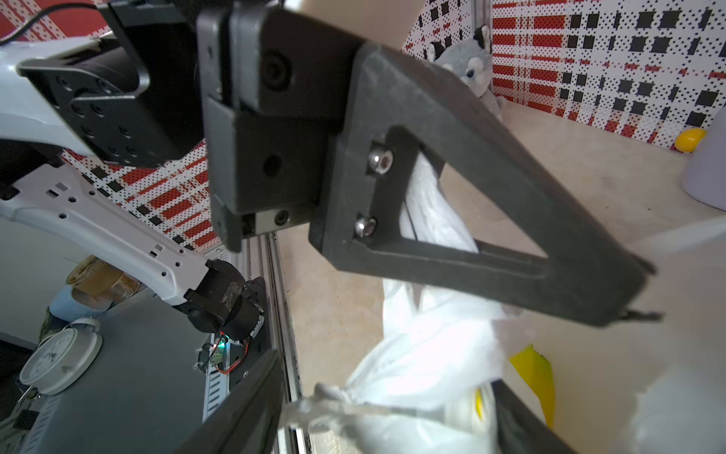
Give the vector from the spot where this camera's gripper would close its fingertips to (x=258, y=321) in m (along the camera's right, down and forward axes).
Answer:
(-0.192, 0.111, 0.358)

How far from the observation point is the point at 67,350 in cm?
53.5

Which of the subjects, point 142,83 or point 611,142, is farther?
point 611,142

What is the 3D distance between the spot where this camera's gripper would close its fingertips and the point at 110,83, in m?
0.188

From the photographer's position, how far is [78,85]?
14.0cm

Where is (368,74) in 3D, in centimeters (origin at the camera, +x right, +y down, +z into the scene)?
(0.1, -3.8, 6.9)

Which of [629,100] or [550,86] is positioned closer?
[629,100]

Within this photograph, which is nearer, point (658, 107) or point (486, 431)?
point (486, 431)

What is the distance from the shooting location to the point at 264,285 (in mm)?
529

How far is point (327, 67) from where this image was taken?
2.67 inches

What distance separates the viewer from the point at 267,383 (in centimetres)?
8.0

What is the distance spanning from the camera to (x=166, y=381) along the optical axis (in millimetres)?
462

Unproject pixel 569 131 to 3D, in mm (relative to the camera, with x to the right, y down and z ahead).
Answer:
(439, -185, 546)

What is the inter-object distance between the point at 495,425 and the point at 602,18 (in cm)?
68.2

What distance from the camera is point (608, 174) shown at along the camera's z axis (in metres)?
0.445

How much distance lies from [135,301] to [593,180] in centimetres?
104.9

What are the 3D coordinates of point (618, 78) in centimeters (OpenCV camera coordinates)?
(48.3, -25.8, 48.3)

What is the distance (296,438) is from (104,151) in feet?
1.182

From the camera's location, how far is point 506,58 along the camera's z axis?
2.178 feet

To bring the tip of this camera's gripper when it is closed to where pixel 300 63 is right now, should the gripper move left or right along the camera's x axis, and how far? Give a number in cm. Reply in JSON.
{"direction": "left", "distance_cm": 1.7}

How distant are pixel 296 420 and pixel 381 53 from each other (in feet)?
0.354

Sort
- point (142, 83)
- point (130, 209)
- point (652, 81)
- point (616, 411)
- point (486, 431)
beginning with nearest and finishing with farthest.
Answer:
point (486, 431)
point (142, 83)
point (616, 411)
point (652, 81)
point (130, 209)

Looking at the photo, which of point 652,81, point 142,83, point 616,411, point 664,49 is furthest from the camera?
point 652,81

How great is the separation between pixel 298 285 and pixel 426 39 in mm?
635

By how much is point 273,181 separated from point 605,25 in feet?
2.232

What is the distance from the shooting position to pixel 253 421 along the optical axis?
72 mm

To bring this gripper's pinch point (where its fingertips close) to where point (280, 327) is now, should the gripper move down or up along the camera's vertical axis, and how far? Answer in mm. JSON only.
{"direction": "down", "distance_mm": 127}
